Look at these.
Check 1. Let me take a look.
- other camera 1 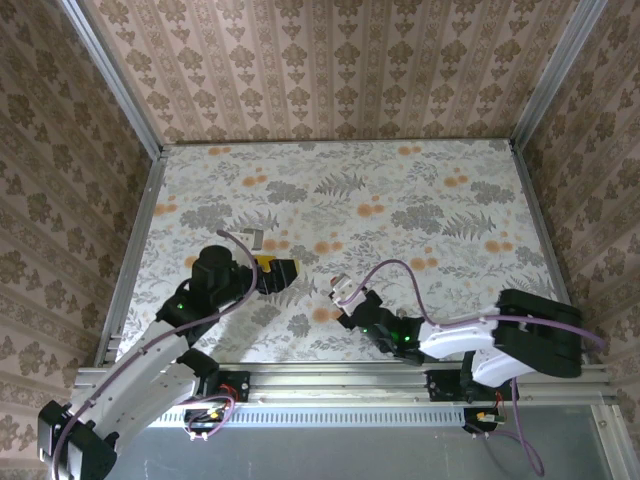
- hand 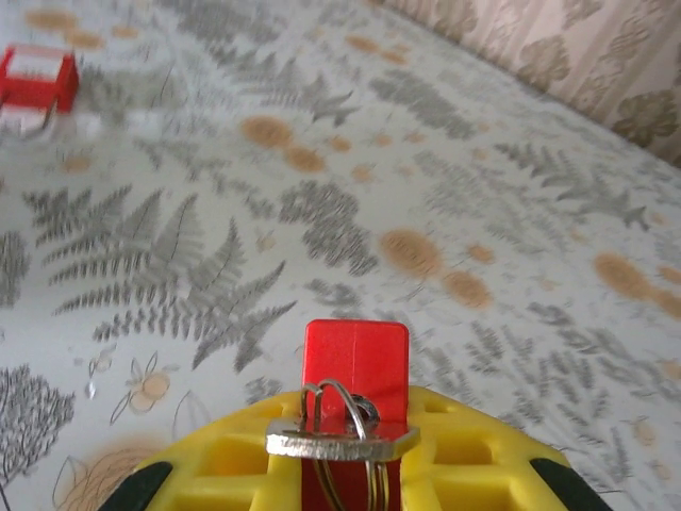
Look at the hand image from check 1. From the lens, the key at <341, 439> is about 0.058 m away.
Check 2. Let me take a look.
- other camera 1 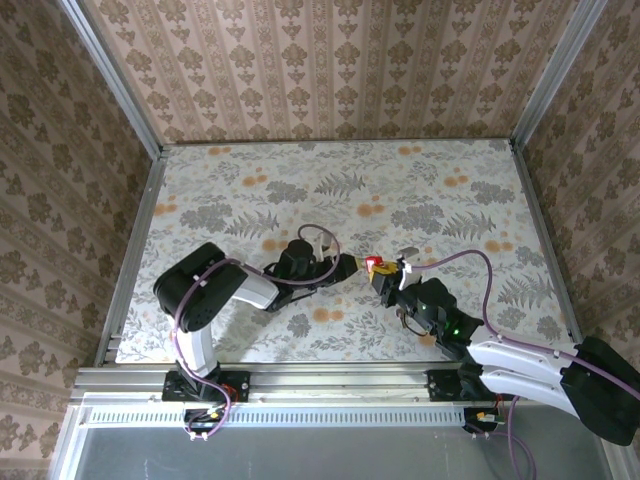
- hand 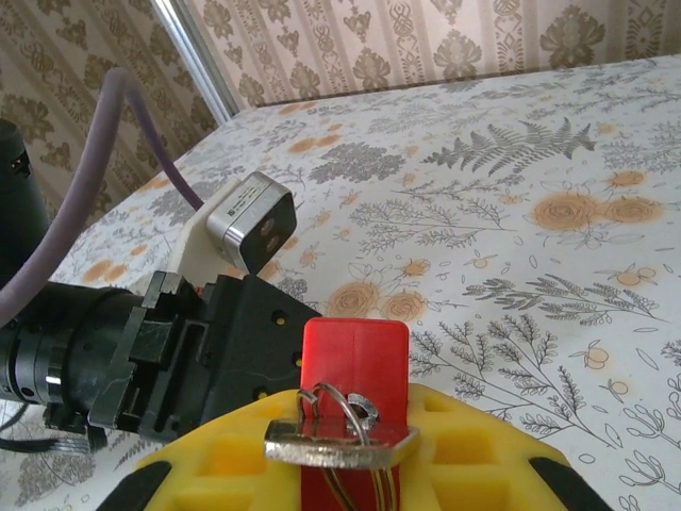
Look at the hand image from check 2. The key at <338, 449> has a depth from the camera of 0.056 m.
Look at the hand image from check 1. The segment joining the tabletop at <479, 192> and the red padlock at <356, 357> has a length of 0.289 m.
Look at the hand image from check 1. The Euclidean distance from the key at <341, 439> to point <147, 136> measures 0.279 m.
